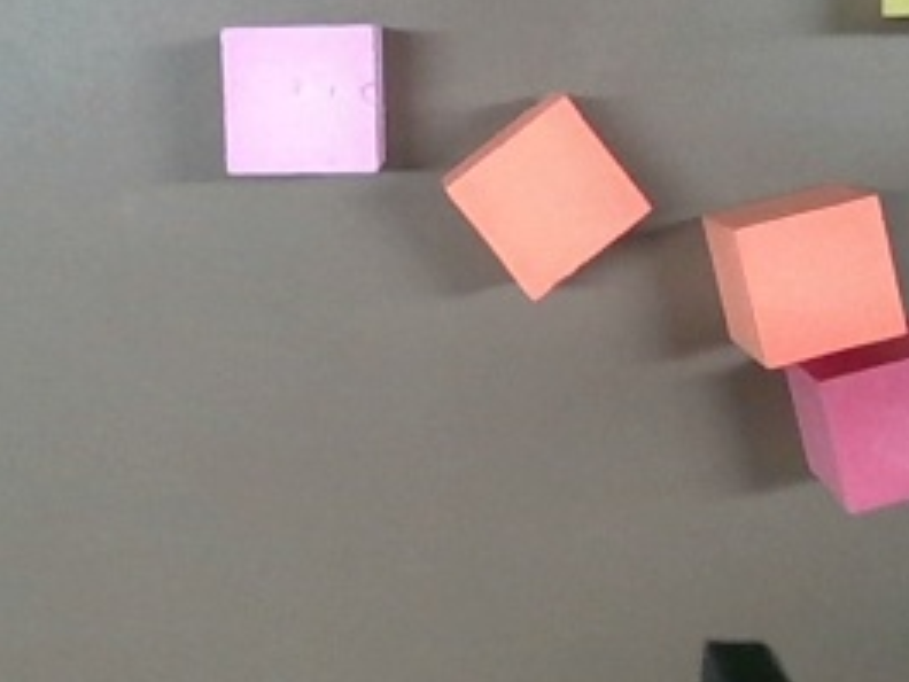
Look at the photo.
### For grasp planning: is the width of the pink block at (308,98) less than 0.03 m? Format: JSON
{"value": false}

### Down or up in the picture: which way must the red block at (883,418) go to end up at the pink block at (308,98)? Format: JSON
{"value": "up"}

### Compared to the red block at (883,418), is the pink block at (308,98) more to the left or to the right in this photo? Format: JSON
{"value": "left"}

